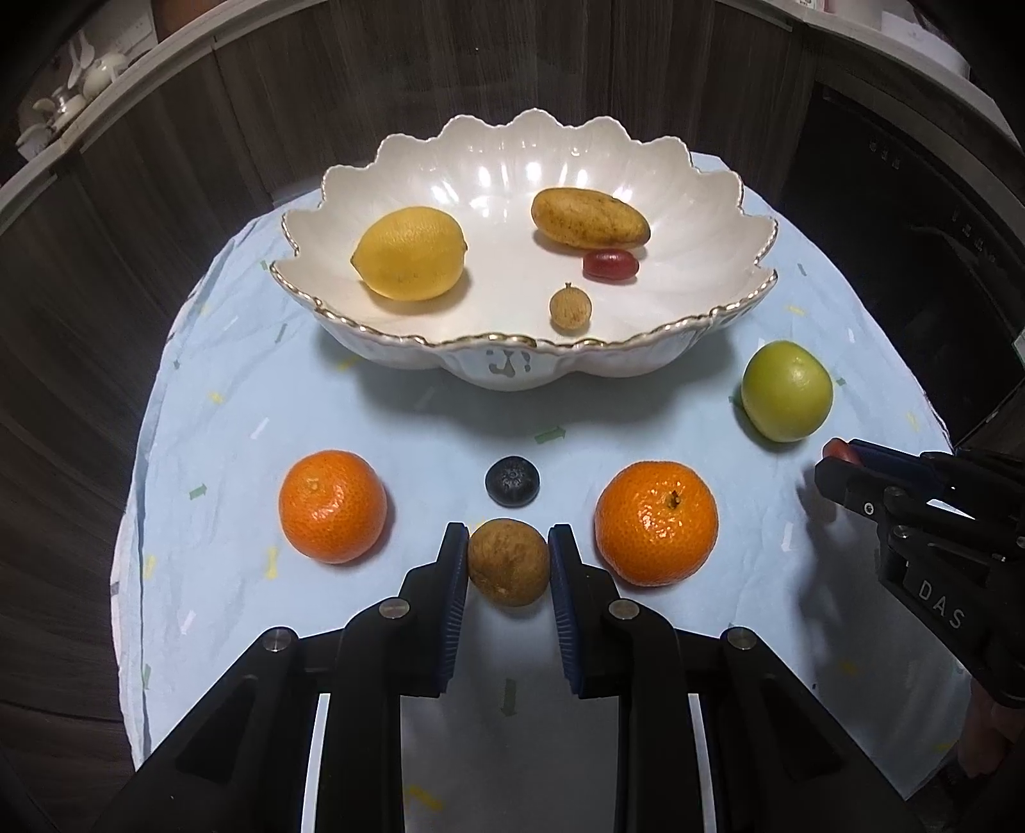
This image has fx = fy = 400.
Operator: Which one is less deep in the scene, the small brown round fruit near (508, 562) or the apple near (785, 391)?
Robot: small brown round fruit
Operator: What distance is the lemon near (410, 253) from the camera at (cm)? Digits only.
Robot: 17.8
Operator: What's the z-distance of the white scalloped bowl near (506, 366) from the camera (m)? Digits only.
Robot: 0.129
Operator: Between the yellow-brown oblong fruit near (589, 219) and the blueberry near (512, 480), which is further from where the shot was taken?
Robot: yellow-brown oblong fruit
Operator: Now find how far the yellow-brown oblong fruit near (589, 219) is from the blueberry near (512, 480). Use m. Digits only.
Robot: 0.162
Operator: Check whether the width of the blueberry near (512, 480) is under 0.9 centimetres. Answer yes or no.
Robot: No.
